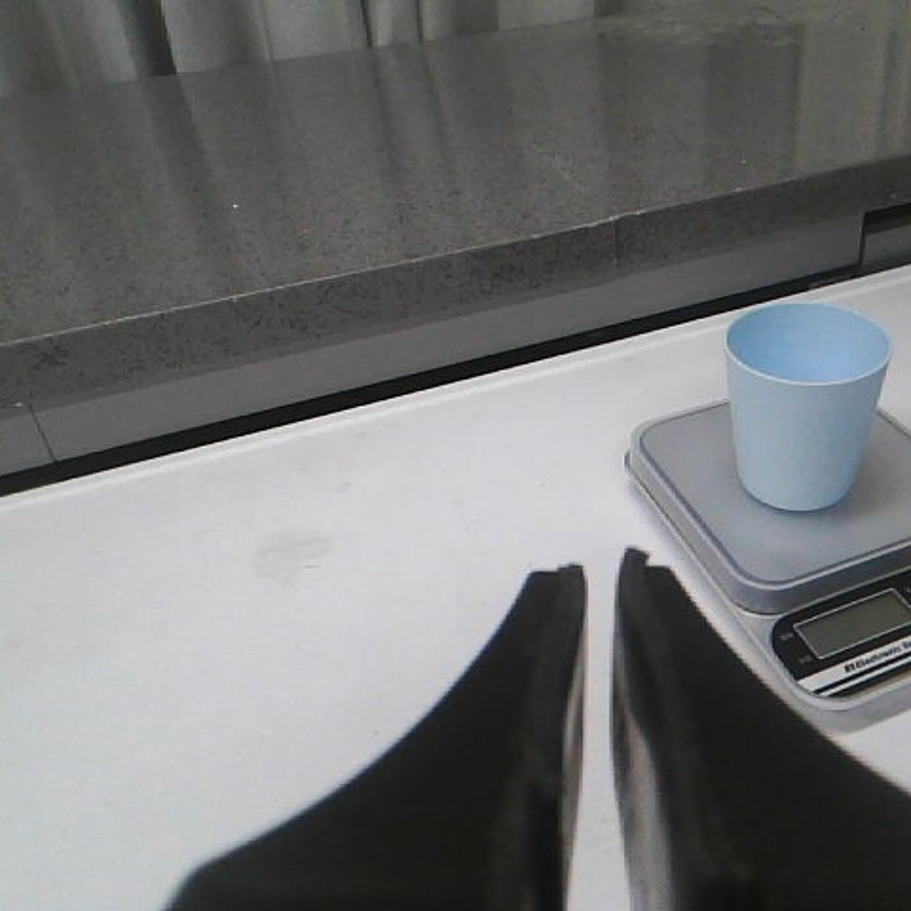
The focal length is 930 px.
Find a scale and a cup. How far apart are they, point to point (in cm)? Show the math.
Scale: pixel (879, 589), depth ≈ 43.2 cm
Cup: pixel (807, 361), depth ≈ 46.1 cm
Gap across the image ≈ 11.0 cm
Depth gap = 46.1 - 43.2 = 2.9 cm
Straight-line distance = sqrt(gap across the image^2 + depth gap^2) = sqrt(11.0^2 + 2.9^2) = 11.4 cm
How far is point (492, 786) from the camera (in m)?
0.07
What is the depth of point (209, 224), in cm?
65.2
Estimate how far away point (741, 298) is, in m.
0.72
